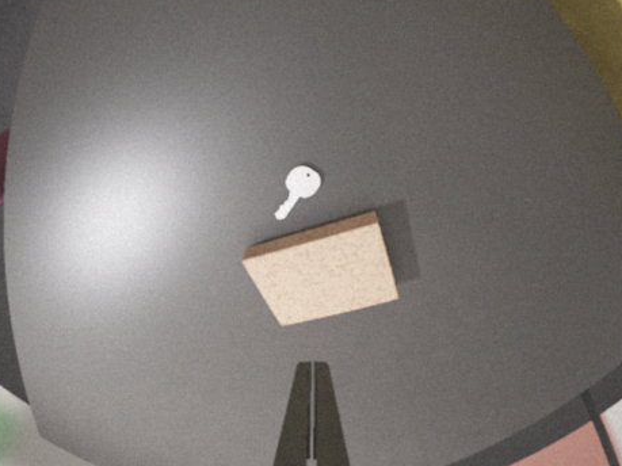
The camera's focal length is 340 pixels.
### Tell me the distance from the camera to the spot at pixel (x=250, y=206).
30.1 centimetres

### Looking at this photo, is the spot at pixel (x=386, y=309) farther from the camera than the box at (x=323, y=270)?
Yes

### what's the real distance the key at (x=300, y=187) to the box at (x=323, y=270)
8.1 centimetres

